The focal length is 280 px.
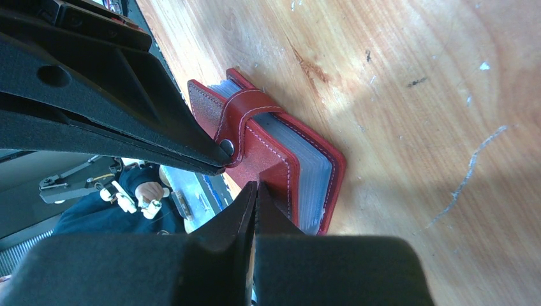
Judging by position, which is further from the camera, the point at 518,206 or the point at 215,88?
the point at 215,88

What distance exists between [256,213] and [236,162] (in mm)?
54

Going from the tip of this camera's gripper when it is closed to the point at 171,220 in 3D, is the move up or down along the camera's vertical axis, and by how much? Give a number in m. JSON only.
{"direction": "down", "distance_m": 0.244}

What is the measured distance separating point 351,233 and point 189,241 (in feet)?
0.40

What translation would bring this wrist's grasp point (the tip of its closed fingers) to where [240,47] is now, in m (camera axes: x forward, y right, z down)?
(0.010, -0.010, -0.080)

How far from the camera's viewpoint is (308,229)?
0.448ft

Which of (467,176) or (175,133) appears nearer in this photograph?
(467,176)

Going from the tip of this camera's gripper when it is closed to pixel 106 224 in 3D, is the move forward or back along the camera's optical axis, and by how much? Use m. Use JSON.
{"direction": "forward", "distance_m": 0.862}

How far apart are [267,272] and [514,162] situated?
7.3 centimetres

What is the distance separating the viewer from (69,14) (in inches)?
4.56

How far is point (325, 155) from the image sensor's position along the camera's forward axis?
0.12 m

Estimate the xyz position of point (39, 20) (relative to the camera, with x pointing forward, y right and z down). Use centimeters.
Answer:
(11.1, -9.3, -5.3)

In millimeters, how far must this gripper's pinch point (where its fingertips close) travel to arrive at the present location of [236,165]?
18

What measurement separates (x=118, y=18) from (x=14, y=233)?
101.36 inches

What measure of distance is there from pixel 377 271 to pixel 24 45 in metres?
0.12

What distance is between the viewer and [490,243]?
8.2cm

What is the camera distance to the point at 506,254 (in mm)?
79

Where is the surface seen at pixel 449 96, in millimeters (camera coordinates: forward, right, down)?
(75, 50, -15)

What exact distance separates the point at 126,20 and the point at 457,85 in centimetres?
15.6

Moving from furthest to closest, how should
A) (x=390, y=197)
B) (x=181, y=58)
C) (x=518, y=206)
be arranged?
(x=181, y=58) → (x=390, y=197) → (x=518, y=206)

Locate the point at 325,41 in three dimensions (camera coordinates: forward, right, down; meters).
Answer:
(0.104, 0.022, -0.042)

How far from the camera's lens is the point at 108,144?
0.395ft

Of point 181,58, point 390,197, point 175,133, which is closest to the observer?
point 390,197

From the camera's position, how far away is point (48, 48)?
110mm

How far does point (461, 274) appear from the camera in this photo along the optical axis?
0.311 feet

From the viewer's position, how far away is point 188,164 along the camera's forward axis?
0.446 feet

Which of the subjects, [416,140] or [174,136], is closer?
[416,140]
